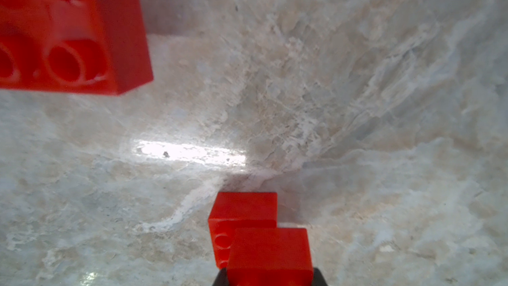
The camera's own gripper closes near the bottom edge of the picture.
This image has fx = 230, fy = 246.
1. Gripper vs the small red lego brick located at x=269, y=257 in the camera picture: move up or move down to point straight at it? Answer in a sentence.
For pointing at the small red lego brick located at x=269, y=257, the required shift in the wrist image is up.
